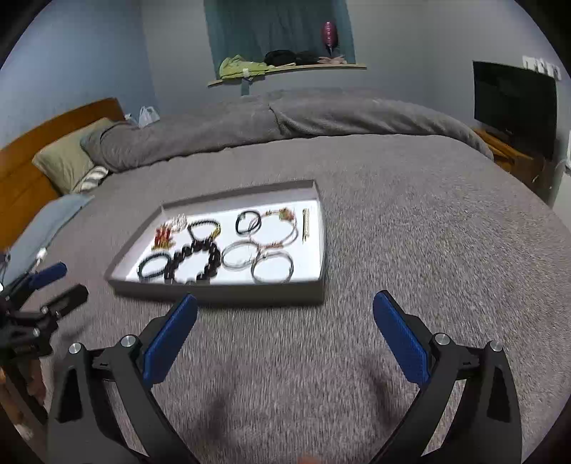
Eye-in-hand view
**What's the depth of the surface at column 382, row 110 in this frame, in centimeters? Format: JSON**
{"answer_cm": 58.9}

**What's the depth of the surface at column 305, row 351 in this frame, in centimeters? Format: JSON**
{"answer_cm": 15.4}

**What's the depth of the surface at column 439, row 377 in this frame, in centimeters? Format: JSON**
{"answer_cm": 4.4}

